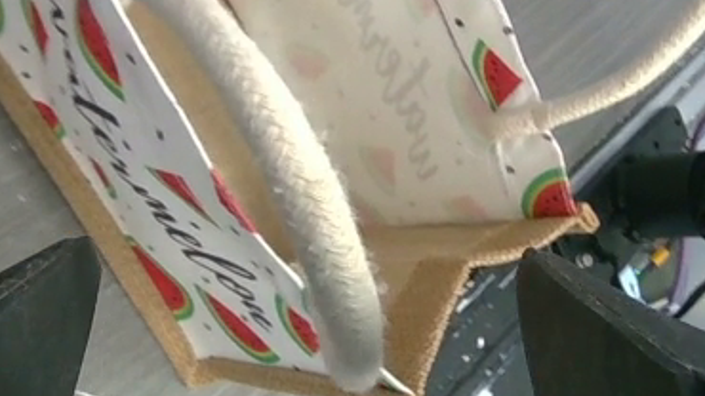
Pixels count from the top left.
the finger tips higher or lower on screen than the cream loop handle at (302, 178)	lower
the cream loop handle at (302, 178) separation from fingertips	0.9 in
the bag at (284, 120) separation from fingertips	1.3 in
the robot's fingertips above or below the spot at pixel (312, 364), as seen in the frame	above
